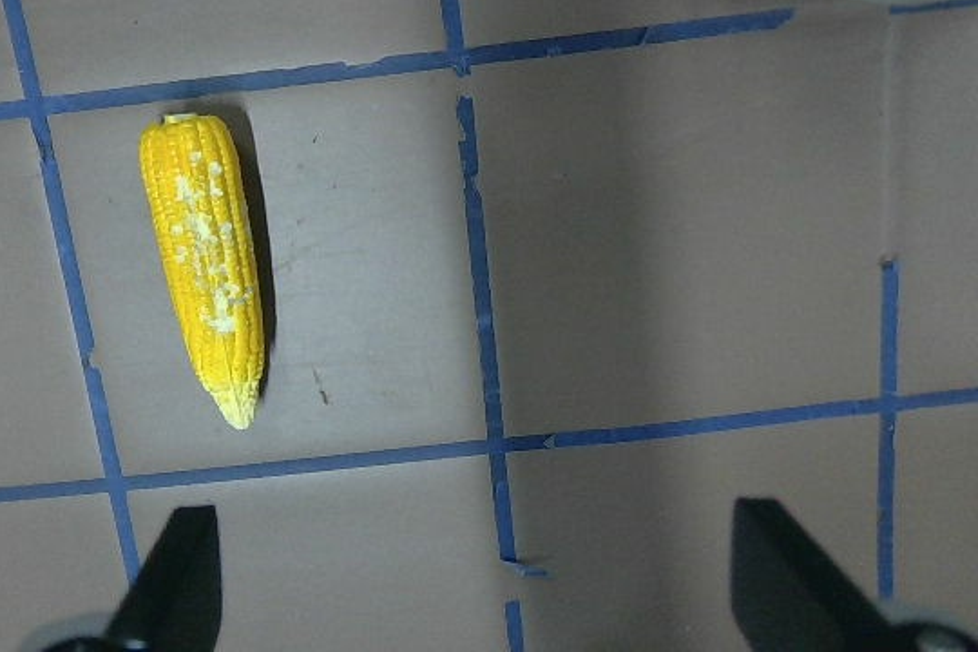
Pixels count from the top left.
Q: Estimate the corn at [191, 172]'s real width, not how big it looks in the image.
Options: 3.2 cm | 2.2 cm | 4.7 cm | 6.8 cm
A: 4.7 cm
